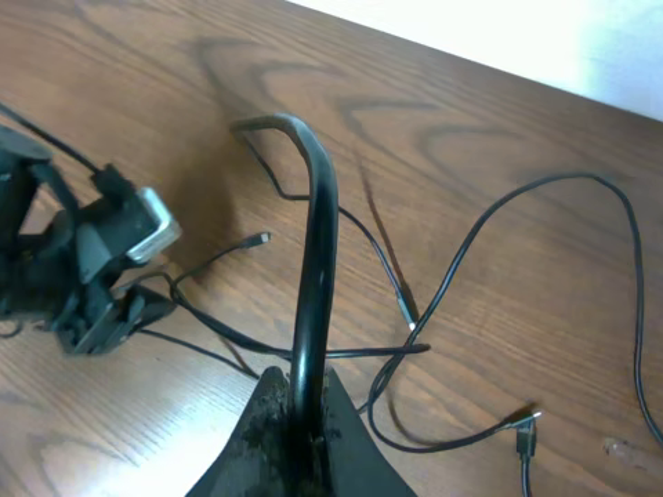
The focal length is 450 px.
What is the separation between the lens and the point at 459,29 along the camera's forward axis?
462 mm

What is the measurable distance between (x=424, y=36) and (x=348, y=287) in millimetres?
284

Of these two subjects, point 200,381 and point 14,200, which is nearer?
point 14,200

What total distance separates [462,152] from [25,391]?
1.726ft

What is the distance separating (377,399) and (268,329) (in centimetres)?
12.4

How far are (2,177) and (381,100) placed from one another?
0.370 m

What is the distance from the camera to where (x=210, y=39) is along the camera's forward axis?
525 mm

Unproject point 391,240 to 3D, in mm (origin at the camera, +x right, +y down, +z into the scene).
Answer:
(59, -8, 459)

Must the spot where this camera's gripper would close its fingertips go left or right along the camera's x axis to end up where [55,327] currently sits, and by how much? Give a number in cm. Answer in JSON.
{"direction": "left", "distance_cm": 20.4}

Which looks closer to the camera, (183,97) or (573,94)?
(573,94)

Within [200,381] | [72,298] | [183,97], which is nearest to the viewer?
[72,298]

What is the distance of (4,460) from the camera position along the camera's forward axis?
43.8 cm

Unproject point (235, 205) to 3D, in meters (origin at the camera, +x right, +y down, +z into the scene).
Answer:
(-0.104, -0.047, 0.478)

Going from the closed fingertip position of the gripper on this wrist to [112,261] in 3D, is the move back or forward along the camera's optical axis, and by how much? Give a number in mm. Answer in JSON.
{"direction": "forward", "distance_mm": 228}

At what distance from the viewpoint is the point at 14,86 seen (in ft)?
1.750

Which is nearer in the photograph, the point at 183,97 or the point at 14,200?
the point at 14,200

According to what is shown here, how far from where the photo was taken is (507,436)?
41.4 centimetres

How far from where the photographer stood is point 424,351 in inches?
17.08

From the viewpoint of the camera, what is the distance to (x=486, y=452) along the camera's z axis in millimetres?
412

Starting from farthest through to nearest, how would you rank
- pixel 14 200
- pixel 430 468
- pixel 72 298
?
1. pixel 430 468
2. pixel 72 298
3. pixel 14 200

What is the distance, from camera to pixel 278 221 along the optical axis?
0.471 meters

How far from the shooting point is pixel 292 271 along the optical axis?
45.9 centimetres

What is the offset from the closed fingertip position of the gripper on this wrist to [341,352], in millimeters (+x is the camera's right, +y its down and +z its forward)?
(18, 66, 342)

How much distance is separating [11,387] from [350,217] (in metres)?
0.407

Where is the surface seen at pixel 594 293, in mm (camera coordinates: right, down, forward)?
(242, 41, 435)

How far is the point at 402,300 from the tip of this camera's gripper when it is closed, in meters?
0.357

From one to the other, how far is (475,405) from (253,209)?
28.9 centimetres
